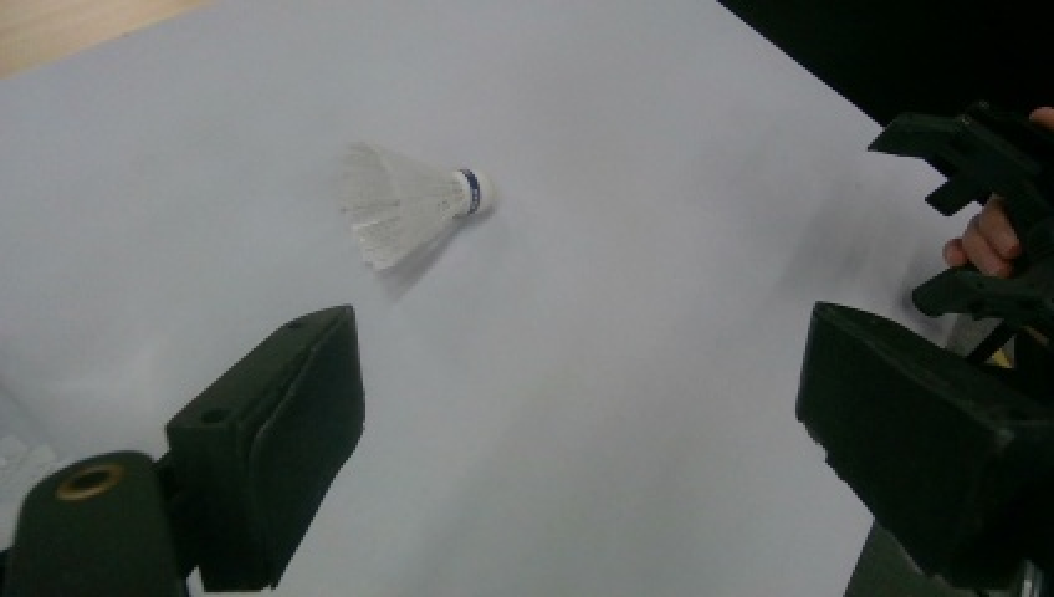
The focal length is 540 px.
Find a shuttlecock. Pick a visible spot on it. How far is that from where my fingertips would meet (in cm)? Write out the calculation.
Where the fingertips would meet: at (573, 334), depth ≈ 11.4 cm
Shuttlecock: at (411, 217), depth ≈ 27.2 cm
Ahead = object depth - fingertip depth = 27.2 - 11.4 = 15.8 cm
Right of the fingertips ≈ -6.8 cm
Down from the fingertips ≈ -4.8 cm
Distance = √(ahead² + right² + down²) = √(15.8² + (-6.8)² + (-4.8)²) = 17.9 cm
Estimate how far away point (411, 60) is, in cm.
35.6
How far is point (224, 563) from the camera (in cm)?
6.4
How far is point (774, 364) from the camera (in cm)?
33.0
